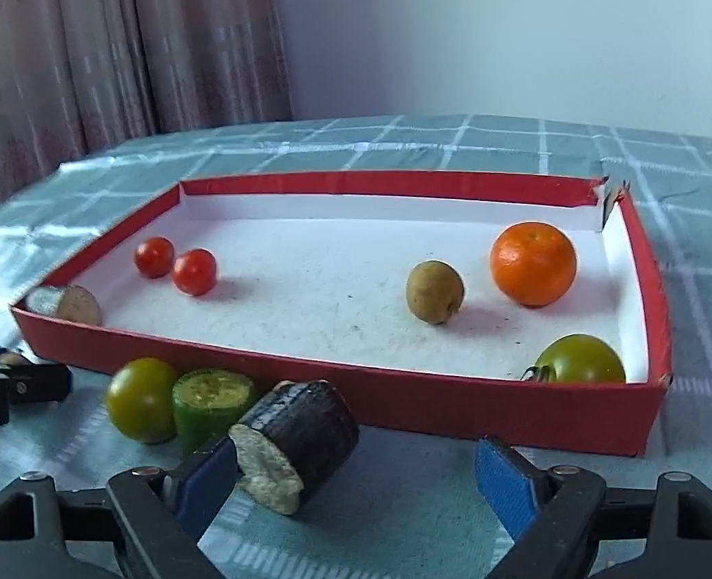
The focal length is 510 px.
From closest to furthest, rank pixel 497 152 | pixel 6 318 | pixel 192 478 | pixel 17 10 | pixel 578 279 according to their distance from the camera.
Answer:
pixel 192 478 → pixel 578 279 → pixel 6 318 → pixel 497 152 → pixel 17 10

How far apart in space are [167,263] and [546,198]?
0.809 ft

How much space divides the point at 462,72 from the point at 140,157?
2.620ft

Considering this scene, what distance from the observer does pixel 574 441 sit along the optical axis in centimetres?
16.1

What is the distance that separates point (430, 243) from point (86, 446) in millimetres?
223

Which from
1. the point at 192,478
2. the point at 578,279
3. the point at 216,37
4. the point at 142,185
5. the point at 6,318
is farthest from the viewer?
the point at 216,37

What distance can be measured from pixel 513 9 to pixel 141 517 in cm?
117.3

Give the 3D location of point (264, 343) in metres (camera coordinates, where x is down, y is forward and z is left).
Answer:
(0.026, 0.244, 0.045)

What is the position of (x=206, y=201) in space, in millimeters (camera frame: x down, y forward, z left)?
(-71, 389, 118)

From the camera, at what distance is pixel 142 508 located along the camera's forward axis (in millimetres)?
74

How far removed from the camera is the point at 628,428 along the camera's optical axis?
15.2cm

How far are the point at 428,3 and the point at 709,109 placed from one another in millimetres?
672

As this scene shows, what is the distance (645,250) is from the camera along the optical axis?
0.221 m

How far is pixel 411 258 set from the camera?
0.301 m

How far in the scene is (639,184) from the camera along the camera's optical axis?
0.382 m

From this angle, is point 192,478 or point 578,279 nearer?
point 192,478

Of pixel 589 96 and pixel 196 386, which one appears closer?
pixel 196 386

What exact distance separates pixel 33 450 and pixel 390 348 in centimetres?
17.5

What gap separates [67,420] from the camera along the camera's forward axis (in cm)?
20.9

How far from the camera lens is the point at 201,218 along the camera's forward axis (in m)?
0.394

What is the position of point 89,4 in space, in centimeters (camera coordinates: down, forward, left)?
(-58.7, 81.6, 53.5)

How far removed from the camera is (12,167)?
847mm

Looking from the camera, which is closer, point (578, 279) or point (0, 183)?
point (578, 279)
